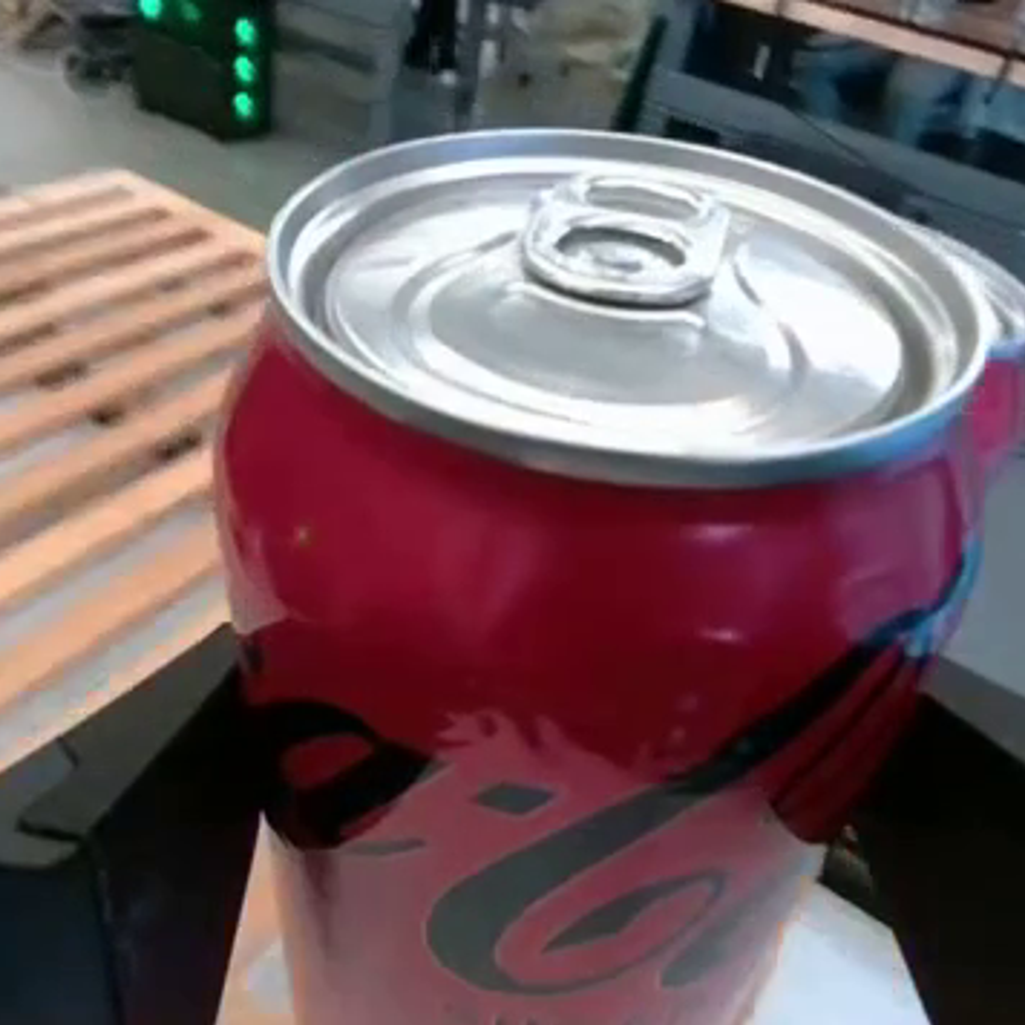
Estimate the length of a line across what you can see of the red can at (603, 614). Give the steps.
Real size ≈ 6.0 cm
Edge pixels: (220, 519), (915, 693)
Size in the image = √((915 - 220)² + (693 - 519)²) = 716 px
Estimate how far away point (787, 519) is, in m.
0.067
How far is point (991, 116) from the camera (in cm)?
270.2
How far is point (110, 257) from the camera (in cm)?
38.9
